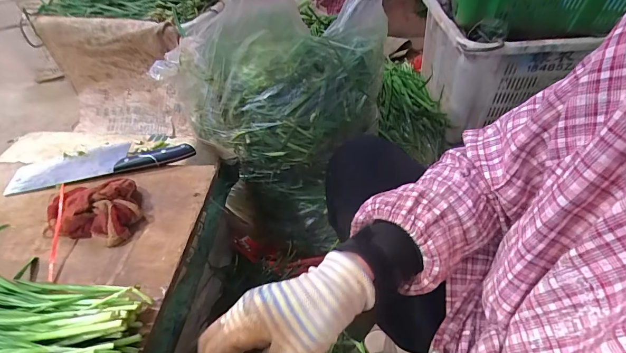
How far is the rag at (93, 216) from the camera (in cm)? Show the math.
Edge pixels: (46, 213), (143, 213)
True span across the line of sight ≈ 13.4 cm
Span in pixels = 143 - 46 = 97 px
Focal length ≈ 340 px
Depth = focal length × true span / span in pixels = 340 × 13.4 / 97 = 47.0 cm
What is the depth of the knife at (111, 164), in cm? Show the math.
Edge pixels: (9, 182), (191, 145)
True span across the line of sight ≈ 30.7 cm
Span in pixels = √((191 - 9)² + (182 - 145)²) = 186 px
Depth = focal length × true span / span in pixels = 340 × 30.7 / 186 = 56.1 cm
